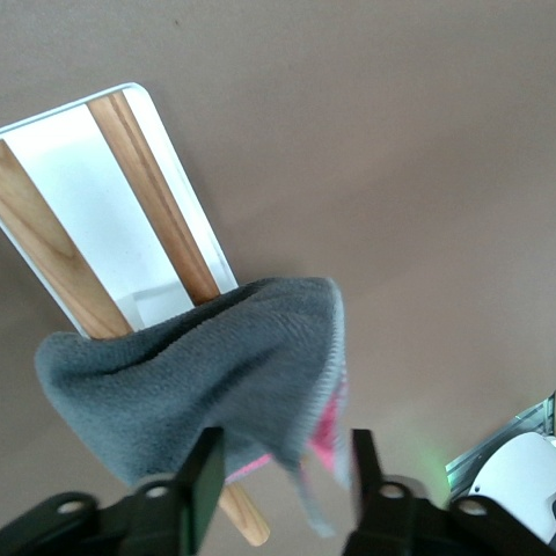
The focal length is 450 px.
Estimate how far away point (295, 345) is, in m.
0.187
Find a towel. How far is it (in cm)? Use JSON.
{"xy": [249, 364], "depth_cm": 18.5}
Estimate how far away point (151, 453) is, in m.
0.176
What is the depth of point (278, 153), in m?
0.308
